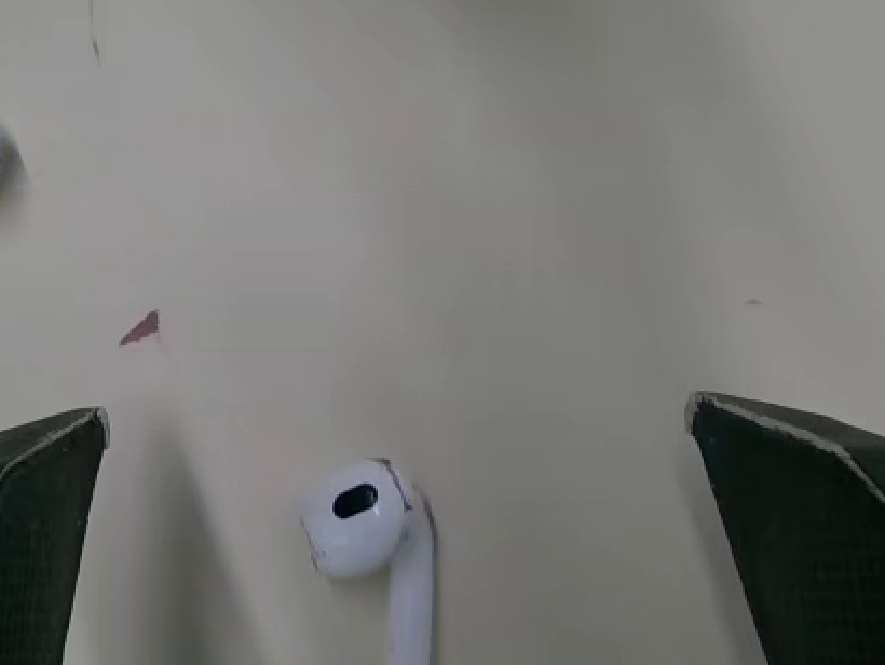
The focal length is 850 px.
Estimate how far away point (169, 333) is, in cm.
12.4
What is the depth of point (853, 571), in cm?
7.1
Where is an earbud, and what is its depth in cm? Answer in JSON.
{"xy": [365, 521], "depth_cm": 10.9}
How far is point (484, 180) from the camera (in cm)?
12.6
